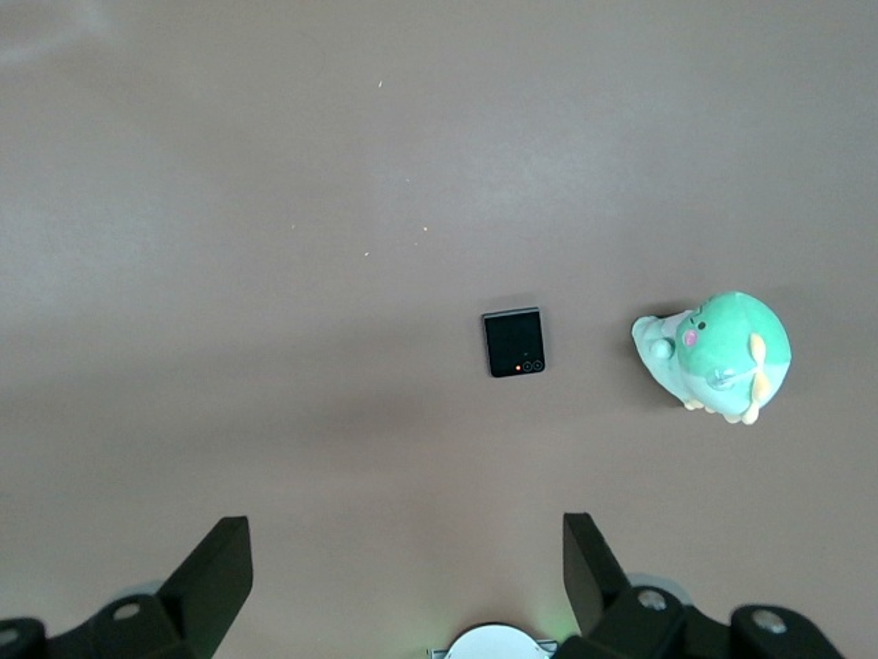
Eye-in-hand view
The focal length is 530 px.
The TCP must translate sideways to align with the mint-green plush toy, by 11.2 inches right.
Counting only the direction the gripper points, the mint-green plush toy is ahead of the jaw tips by 13.7 inches.
